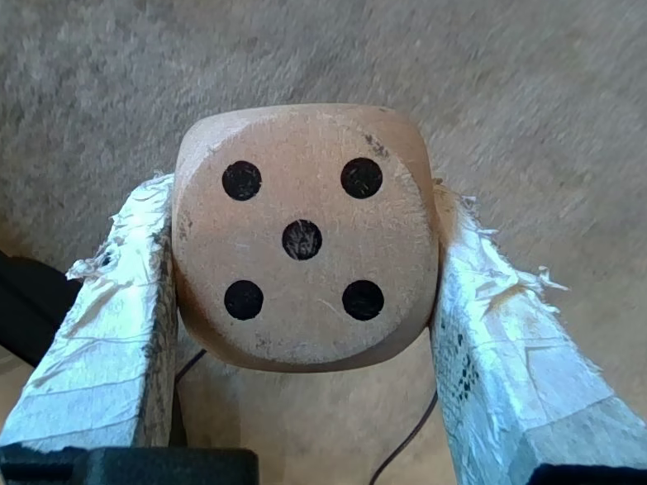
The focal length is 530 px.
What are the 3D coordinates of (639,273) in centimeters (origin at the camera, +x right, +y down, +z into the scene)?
(34.1, 3.4, 63.1)

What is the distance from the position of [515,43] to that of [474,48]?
0.123ft

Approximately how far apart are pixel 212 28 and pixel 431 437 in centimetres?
54.1

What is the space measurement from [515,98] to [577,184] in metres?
0.115

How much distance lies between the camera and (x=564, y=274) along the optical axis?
2.017 feet

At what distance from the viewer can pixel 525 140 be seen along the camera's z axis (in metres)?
0.553

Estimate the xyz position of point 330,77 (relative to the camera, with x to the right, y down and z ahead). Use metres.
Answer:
(0.005, -0.158, 0.510)

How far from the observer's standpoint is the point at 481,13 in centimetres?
50.6

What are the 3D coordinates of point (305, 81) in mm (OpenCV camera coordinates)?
(-18, -154, 510)

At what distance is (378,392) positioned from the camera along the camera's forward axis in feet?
2.188

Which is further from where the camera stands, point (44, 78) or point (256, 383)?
point (256, 383)

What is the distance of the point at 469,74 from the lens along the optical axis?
52.4 cm

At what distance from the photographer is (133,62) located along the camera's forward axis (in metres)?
0.487

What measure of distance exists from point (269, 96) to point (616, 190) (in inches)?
14.47

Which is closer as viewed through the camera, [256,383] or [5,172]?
[5,172]

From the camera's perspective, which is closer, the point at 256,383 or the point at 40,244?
the point at 40,244

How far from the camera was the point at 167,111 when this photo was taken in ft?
1.660

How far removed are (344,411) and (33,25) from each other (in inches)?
22.07

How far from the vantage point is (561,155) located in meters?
0.563

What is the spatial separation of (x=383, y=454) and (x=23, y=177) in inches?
21.76

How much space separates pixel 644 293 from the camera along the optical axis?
2.107 ft
